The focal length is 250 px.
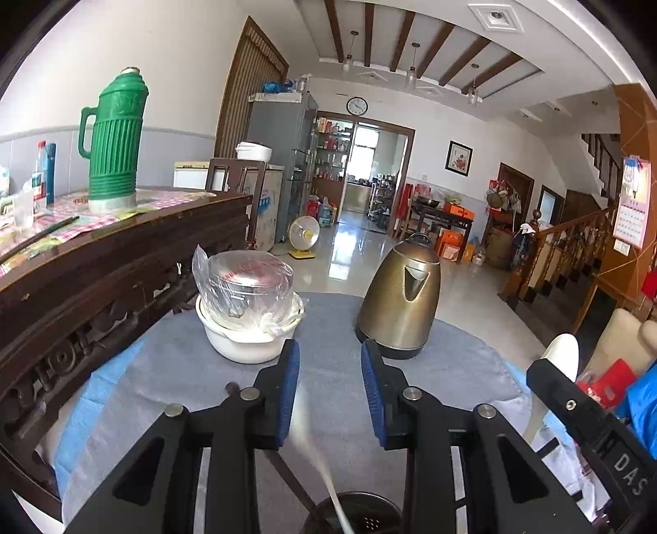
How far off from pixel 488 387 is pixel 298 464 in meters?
0.401

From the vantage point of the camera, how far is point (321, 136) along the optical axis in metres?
3.965

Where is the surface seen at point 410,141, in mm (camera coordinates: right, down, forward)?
(1458, -2472, 3780)

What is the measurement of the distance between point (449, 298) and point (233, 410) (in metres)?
2.639

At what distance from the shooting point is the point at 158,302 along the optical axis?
0.443 m

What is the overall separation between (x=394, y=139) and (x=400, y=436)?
4.834 m

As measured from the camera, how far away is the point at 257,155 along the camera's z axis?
75.96 inches

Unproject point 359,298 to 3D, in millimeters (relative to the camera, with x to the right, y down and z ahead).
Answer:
(87, 44, 687)

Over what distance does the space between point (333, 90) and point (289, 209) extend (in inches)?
106.58

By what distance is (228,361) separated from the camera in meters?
0.385

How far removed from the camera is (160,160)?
1339 millimetres

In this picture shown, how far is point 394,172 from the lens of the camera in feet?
13.885

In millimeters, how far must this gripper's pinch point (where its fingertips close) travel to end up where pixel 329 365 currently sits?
318

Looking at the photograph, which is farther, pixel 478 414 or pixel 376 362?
pixel 376 362

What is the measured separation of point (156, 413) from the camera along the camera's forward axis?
25.2 cm

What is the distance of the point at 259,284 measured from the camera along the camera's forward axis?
0.340 meters

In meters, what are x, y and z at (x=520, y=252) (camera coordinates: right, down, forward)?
(2.325, -0.357, 2.392)

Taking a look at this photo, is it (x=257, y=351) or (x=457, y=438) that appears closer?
(x=457, y=438)

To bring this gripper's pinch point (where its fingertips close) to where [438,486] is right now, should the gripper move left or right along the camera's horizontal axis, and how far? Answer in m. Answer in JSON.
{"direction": "right", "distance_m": 0.027}

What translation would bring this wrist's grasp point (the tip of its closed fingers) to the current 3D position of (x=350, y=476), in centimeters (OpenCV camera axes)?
(2.7, 20.4, 11.1)

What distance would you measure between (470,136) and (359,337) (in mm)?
4835

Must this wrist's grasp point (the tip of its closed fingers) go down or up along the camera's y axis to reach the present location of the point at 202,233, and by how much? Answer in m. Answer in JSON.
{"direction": "up", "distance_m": 0.154}

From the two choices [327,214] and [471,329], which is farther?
[327,214]

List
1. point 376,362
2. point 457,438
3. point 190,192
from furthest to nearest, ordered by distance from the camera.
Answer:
point 190,192
point 376,362
point 457,438

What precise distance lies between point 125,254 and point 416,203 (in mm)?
4166

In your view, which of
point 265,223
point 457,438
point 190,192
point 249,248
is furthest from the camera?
point 265,223

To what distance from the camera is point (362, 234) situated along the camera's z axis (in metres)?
4.077
